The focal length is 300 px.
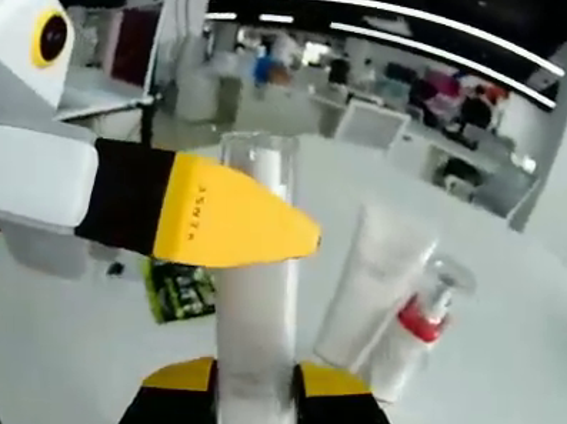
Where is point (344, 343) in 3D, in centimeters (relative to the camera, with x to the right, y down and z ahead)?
(5.4, 11.0, 23.7)

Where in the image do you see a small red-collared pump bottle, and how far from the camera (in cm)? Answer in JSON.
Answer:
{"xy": [419, 326], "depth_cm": 18.9}

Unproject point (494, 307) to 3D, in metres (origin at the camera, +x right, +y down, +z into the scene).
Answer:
(0.383, 0.165, 0.428)

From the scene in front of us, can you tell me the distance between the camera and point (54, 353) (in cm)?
20.7

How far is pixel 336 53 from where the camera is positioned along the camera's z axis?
367.1cm

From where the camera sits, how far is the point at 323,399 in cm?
7.6

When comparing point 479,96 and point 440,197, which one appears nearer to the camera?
point 440,197

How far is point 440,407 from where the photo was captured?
249mm

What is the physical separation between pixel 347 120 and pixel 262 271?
174.0 centimetres

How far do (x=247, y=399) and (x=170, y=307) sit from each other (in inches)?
9.56

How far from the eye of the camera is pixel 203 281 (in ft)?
1.15

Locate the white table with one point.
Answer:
(526,394)

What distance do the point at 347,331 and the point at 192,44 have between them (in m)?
3.73

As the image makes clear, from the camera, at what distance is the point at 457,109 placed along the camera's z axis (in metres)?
3.42

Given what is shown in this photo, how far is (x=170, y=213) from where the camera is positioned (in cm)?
6.4

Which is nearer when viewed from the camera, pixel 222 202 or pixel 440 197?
pixel 222 202

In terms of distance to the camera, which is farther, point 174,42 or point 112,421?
point 174,42

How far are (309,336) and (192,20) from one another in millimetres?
4358

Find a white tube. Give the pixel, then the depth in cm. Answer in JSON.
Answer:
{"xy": [372, 286], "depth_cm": 21.2}

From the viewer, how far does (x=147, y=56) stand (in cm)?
57.5

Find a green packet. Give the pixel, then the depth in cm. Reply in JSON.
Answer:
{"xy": [180, 289], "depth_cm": 33.2}

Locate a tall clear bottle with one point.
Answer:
(256, 294)
